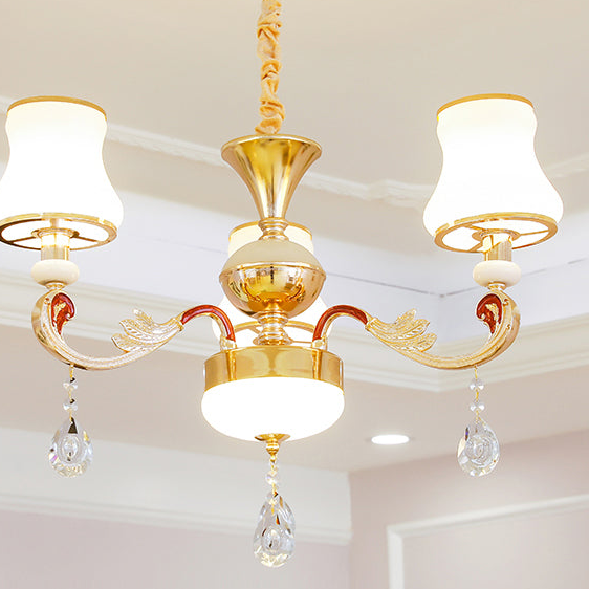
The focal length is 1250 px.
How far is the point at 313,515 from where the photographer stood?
394 cm

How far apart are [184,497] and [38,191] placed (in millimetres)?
2553

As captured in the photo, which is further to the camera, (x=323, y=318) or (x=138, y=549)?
(x=138, y=549)

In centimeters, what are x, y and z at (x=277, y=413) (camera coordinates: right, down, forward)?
(-2, 12, 129)

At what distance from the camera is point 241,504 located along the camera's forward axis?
150 inches

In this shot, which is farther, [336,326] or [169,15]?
[336,326]

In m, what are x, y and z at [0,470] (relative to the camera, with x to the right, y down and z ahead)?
(-0.81, 0.48, 3.41)

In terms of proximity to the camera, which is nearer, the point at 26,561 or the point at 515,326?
the point at 515,326

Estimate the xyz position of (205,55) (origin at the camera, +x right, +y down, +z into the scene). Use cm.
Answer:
(-15, -41, 213)

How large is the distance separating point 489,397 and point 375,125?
0.91 metres

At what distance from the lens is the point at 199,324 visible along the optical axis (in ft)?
8.70

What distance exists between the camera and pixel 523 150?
1.32m

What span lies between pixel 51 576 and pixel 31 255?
1.24 metres

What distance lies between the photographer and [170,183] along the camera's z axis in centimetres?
267

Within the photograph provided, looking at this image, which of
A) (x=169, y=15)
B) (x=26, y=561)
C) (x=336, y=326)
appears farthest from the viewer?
(x=26, y=561)

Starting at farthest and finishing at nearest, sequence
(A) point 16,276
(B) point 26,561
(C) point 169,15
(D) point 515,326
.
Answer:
(B) point 26,561 → (A) point 16,276 → (C) point 169,15 → (D) point 515,326

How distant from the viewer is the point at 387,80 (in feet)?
7.32

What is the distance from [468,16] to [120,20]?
21.9 inches

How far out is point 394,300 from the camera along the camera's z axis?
10.3 feet

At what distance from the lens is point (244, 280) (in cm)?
136

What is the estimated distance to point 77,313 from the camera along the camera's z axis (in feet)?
8.11

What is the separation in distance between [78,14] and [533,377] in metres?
1.38

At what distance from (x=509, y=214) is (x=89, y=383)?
1791mm
